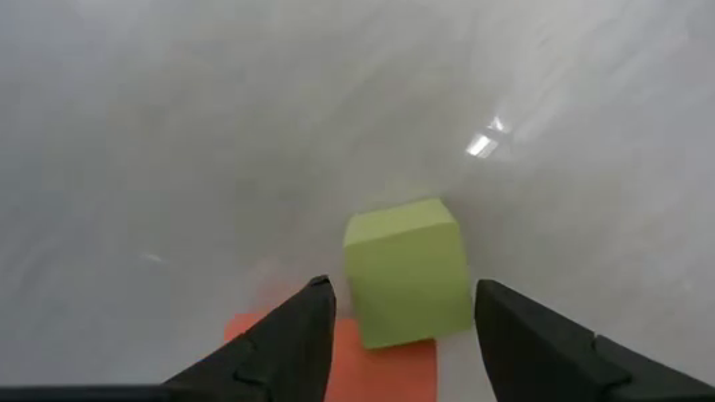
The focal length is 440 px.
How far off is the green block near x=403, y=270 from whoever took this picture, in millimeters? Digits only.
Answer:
100
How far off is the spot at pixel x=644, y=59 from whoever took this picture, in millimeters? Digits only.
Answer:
124
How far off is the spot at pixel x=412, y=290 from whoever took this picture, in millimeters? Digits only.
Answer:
100
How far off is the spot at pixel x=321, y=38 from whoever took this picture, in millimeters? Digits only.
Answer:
128
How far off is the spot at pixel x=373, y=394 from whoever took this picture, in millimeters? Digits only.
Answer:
109
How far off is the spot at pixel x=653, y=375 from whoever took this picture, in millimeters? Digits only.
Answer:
58
